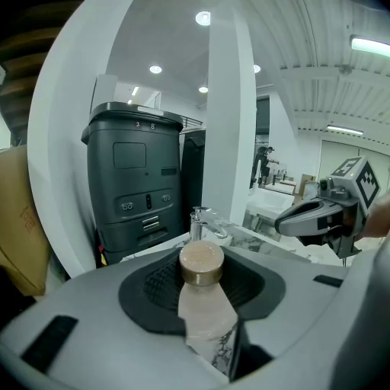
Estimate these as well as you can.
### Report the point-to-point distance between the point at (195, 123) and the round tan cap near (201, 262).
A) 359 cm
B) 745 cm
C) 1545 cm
B

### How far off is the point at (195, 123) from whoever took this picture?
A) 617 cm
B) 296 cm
A

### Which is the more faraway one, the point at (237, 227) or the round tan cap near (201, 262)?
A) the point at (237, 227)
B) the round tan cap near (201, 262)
A

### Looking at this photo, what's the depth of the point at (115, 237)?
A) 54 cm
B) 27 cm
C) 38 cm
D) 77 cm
A

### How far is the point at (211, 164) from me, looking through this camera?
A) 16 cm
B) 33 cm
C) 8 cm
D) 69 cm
D

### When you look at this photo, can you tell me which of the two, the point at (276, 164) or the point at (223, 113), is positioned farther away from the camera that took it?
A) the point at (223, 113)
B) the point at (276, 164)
B

